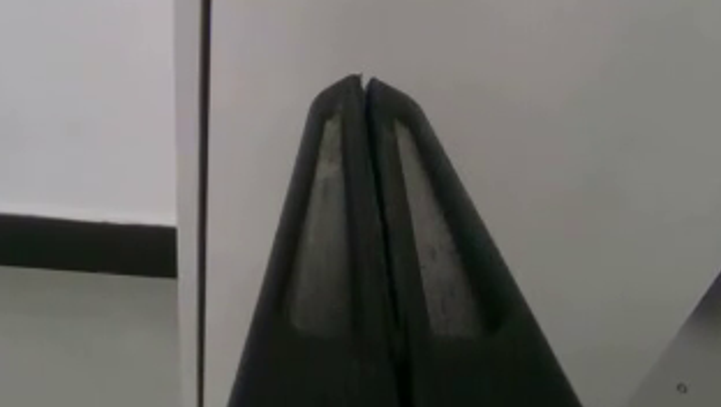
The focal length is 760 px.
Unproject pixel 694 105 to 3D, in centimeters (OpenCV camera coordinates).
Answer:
(11.5, -3.5, 27.1)

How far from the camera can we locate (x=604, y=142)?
0.280 m

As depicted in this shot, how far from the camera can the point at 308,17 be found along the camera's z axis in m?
0.229

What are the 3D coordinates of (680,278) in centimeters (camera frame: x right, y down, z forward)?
(13.8, 3.1, 34.5)

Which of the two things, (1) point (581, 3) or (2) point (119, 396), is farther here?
(2) point (119, 396)

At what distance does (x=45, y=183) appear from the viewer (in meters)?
0.630

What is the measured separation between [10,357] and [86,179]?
0.166 metres

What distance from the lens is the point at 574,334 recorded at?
369mm

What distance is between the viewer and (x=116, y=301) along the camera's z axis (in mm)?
687

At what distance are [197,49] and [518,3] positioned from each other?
3.97 inches

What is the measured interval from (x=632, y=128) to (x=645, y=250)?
0.073 meters

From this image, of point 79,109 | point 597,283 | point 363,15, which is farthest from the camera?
point 79,109

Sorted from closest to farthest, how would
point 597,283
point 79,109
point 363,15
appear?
1. point 363,15
2. point 597,283
3. point 79,109

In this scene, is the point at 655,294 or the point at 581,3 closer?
the point at 581,3

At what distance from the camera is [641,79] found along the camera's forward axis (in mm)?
260

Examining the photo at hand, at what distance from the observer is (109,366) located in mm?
649

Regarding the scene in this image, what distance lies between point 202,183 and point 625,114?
153 mm

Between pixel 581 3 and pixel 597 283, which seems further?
pixel 597 283

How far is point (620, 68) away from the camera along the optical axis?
0.840 ft

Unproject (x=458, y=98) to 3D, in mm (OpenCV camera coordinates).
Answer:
(32, -36, 258)

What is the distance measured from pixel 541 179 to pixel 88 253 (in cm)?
50.5

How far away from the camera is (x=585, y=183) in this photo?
0.295 meters

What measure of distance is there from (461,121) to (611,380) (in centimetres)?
20.0
